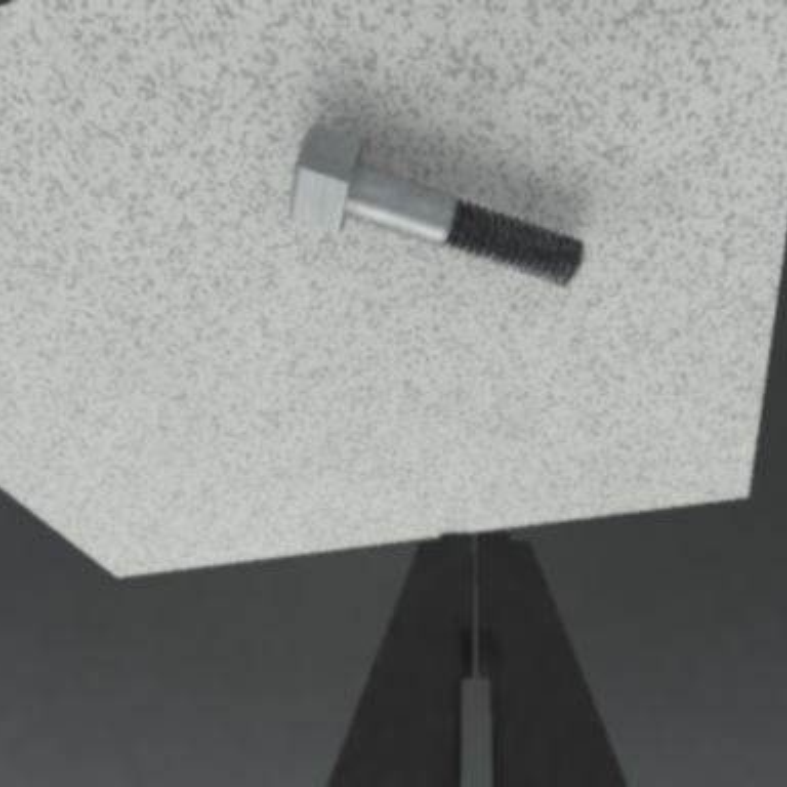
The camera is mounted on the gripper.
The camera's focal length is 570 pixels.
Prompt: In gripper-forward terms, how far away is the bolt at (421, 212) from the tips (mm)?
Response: 88 millimeters from the fingertips.

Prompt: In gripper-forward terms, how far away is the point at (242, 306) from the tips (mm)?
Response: 110 millimeters from the fingertips.

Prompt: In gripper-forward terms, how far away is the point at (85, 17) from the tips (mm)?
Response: 107 millimeters from the fingertips.

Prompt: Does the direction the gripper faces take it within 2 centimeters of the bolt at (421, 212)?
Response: no

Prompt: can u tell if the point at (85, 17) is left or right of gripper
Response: Hmm, left.

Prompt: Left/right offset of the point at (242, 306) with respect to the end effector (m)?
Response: About 0.083 meters left, I think.

